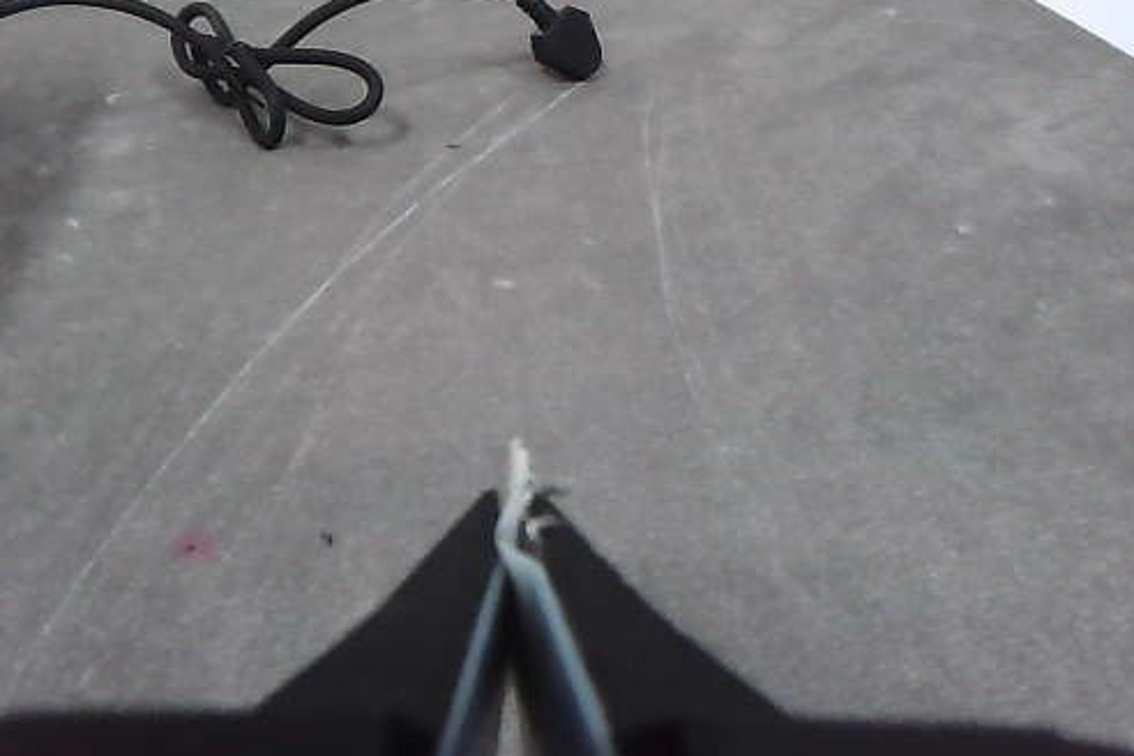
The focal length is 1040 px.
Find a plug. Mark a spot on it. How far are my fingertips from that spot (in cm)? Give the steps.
Where the fingertips would meet: at (515, 515), depth ~ 13.4 cm
Plug: at (568, 49), depth ~ 55.0 cm
Ahead = object depth - fingertip depth = 55.0 - 13.4 = 41.6 cm
Right of the fingertips ~ 2.8 cm
Down from the fingertips ~ -16.7 cm
Total distance = sqrt(ahead**2 + right**2 + down**2) = sqrt(41.6**2 + 2.8**2 + (-16.7)**2) = 44.9 cm
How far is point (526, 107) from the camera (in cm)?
52.9
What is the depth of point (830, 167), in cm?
46.5
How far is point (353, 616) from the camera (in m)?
0.263
